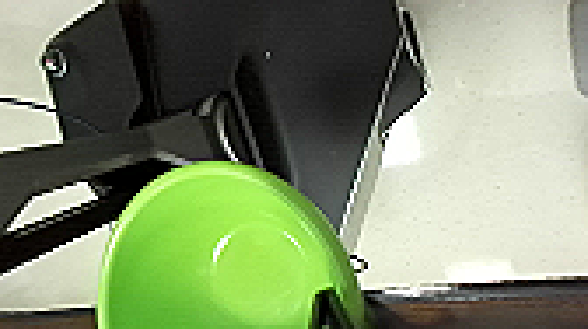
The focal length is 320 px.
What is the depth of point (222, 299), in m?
0.174
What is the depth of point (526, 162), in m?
0.647
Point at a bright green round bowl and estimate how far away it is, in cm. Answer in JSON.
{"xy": [229, 253], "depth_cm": 17.9}
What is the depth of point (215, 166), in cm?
15.4
